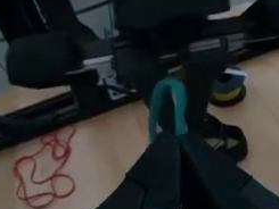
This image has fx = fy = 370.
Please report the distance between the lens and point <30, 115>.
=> Approx. 691 mm.
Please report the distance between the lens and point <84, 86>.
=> Approx. 654 mm.
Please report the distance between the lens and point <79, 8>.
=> Approx. 2781 mm.
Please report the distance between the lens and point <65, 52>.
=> Approx. 205 mm.
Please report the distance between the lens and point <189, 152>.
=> Approx. 88 mm.
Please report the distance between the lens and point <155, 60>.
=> Approx. 216 mm.
